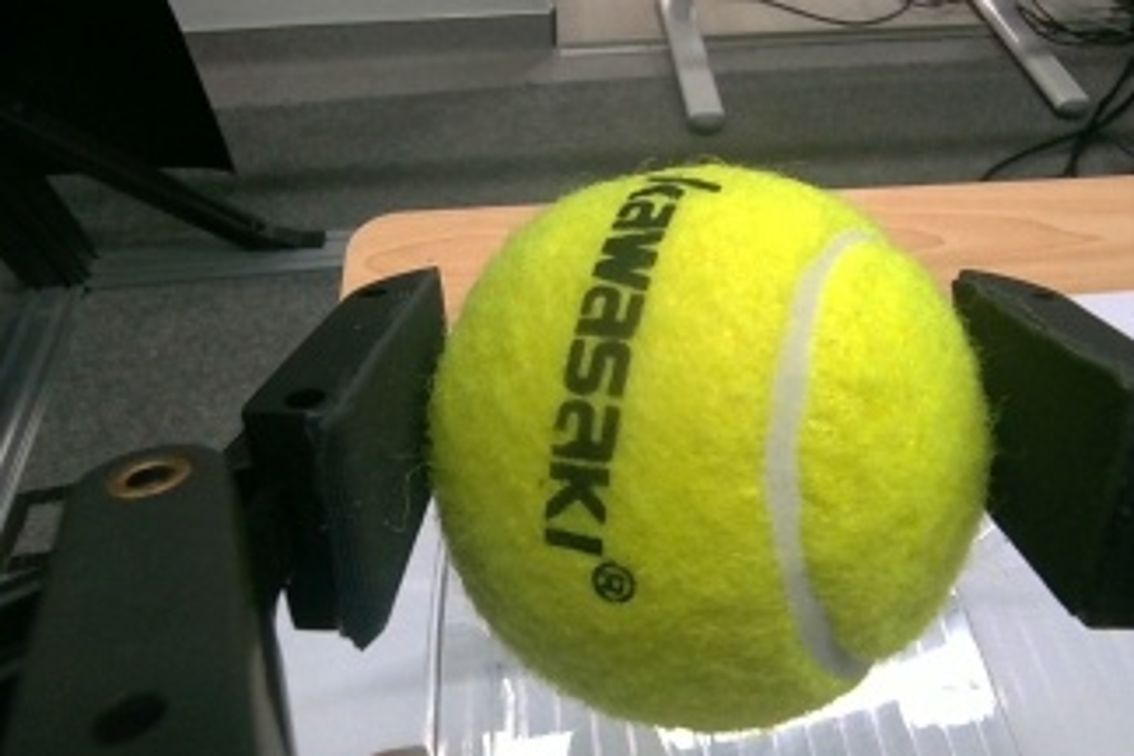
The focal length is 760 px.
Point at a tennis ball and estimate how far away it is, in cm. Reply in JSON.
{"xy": [712, 414], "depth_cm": 7.6}
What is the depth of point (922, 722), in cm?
22.3
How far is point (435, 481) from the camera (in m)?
0.10
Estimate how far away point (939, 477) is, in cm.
8.4
